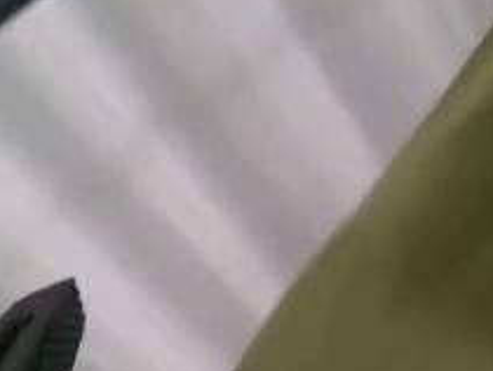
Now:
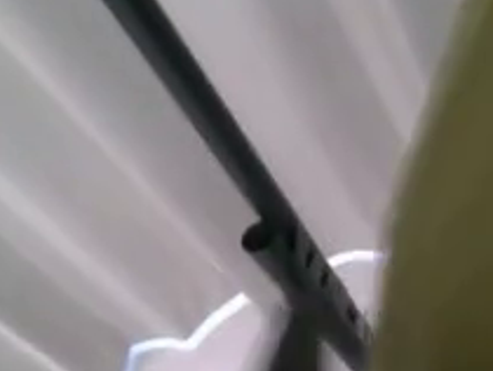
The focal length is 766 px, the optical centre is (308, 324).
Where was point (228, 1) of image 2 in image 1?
[153, 321]
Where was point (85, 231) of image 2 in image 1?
out of view
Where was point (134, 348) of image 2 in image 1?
out of view
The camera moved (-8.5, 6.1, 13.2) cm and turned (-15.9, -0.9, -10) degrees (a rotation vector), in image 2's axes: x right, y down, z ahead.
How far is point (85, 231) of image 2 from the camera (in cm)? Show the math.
Same point in image 1: out of view, so can't triangulate
Depth by eye ~ 125.3 cm
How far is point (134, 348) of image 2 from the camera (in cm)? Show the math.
Same point in image 1: out of view, so can't triangulate
Depth by eye ~ 152.2 cm
